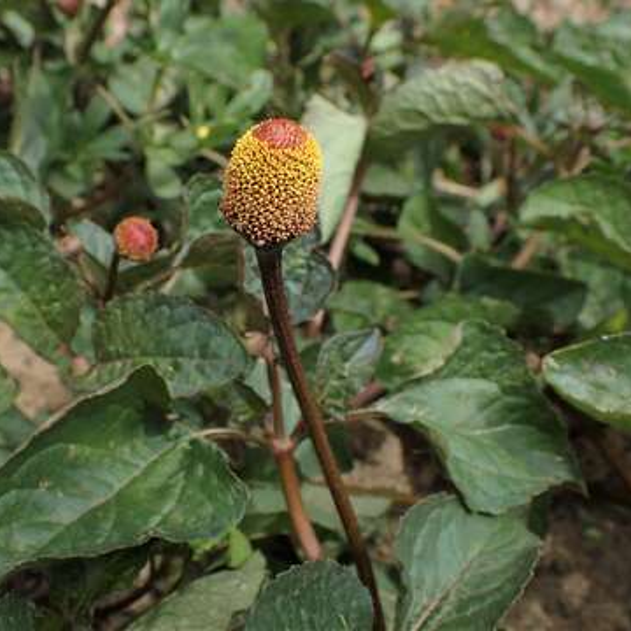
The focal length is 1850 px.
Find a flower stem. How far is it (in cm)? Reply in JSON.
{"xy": [290, 470], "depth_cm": 38.0}
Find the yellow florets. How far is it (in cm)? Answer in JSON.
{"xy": [272, 183], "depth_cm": 29.9}
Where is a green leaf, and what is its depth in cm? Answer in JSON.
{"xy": [102, 484], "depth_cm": 35.8}
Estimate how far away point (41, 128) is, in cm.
49.1
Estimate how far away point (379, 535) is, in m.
0.437
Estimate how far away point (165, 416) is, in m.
0.373
